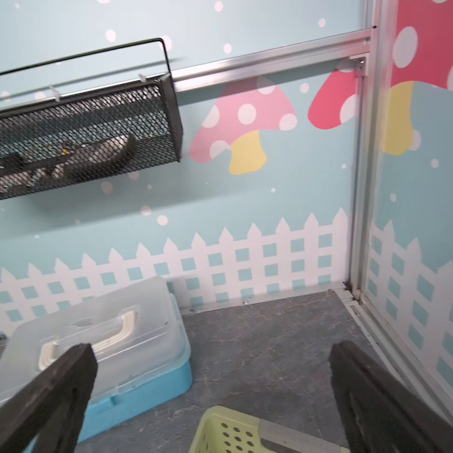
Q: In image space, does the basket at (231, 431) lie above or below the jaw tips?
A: Below.
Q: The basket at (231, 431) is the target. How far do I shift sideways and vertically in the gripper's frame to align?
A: Right by 0.021 m; down by 0.247 m.
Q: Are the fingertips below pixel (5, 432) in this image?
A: No.
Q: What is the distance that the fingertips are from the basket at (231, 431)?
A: 0.266 m.
